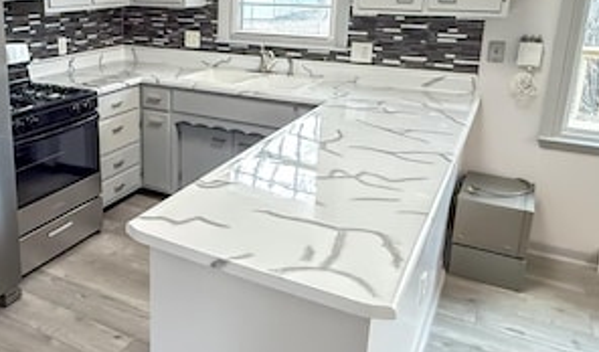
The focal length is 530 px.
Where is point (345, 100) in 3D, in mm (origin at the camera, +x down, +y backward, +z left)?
(-423, -2920, -222)

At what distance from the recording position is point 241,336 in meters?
1.33

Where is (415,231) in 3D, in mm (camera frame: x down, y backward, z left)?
(131, -1461, -278)

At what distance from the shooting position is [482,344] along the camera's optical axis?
2550 mm

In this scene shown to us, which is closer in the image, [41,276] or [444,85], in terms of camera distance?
[41,276]

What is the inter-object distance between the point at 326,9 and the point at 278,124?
90cm

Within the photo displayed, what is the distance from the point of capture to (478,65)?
123 inches

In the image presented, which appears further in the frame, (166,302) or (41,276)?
(41,276)

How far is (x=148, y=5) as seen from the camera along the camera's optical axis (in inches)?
137

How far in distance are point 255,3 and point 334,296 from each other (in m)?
2.83

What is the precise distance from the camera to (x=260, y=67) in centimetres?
356

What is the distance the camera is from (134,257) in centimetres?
286

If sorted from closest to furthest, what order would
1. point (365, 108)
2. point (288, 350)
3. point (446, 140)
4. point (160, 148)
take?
point (288, 350), point (446, 140), point (365, 108), point (160, 148)

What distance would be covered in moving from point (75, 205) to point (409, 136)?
1806 mm

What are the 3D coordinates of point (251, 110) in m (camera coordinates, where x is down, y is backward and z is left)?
(-0.39, -3.08, 0.30)

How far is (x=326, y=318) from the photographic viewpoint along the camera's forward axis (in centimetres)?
123

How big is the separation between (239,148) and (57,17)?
4.96 feet

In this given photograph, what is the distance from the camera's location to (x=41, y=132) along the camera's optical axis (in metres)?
2.44

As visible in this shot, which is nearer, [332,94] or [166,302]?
[166,302]

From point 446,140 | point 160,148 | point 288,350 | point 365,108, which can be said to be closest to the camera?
point 288,350

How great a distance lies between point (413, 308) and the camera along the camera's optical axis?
1919mm

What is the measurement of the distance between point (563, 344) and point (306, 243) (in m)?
1.76

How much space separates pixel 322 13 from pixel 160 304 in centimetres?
252
